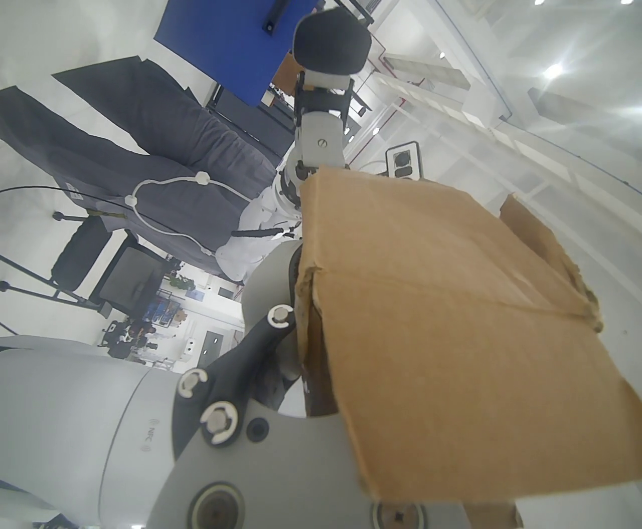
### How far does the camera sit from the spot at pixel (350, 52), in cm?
It's about 17.7 cm away.

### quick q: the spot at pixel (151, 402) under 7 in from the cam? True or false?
false

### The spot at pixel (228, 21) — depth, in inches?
Roughly 16.7 in from the viewpoint.

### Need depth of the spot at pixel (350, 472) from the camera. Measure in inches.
It's 2.0 in away.

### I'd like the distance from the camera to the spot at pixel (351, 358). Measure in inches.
2.5 in from the camera.

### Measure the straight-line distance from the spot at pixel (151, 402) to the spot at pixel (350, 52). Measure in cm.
Somewhere around 46.1 cm.

